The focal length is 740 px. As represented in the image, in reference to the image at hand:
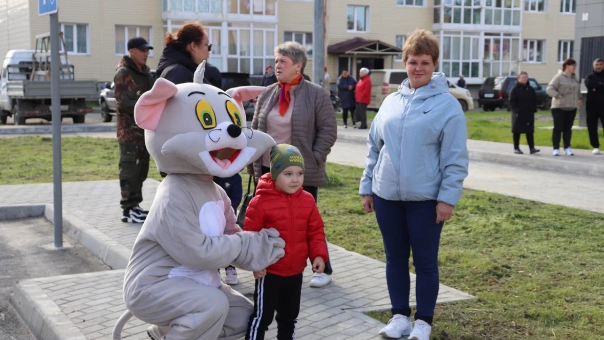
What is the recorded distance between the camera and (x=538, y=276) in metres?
6.17

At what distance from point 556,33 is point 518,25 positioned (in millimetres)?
3367

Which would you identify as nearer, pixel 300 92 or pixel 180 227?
pixel 180 227

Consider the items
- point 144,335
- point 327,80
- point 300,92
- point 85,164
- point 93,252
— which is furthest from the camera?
point 327,80

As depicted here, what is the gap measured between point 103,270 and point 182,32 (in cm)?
244

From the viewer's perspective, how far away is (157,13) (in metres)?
38.8

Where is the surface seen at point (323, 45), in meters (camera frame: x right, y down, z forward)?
(0.37, -2.11, 12.50)

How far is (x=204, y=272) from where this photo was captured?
3918 mm

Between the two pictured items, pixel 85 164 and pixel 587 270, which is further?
pixel 85 164

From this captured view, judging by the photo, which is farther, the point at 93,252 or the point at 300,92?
the point at 93,252

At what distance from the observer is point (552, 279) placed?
6.08 metres

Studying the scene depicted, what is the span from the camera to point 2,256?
7370 mm

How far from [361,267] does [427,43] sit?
8.35ft

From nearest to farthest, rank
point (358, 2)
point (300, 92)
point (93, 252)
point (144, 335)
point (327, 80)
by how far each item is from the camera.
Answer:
point (144, 335), point (300, 92), point (93, 252), point (327, 80), point (358, 2)

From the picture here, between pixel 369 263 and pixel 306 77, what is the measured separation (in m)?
2.13

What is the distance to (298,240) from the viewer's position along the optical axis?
158 inches

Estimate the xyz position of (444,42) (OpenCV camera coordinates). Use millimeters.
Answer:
(8956, -8053, 46440)

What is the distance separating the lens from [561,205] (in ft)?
32.2

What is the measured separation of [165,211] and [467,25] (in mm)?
45621

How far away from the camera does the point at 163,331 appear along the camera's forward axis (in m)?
4.04

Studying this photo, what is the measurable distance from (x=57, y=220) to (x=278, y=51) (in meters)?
3.32

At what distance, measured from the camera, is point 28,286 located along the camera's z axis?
226 inches

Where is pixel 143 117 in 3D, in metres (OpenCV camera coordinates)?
(-0.82, -0.27, 3.79)
